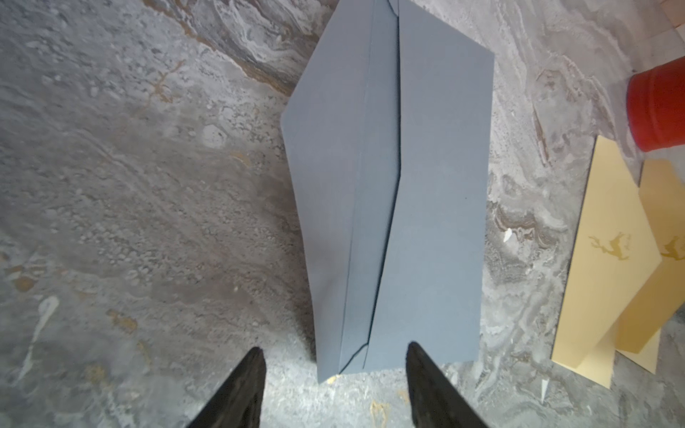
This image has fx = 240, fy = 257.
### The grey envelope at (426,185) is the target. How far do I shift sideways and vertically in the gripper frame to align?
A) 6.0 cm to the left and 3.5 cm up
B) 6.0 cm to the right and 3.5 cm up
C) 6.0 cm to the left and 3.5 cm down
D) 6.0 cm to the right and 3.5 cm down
B

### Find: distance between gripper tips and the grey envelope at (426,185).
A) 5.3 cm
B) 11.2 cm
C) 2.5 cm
B

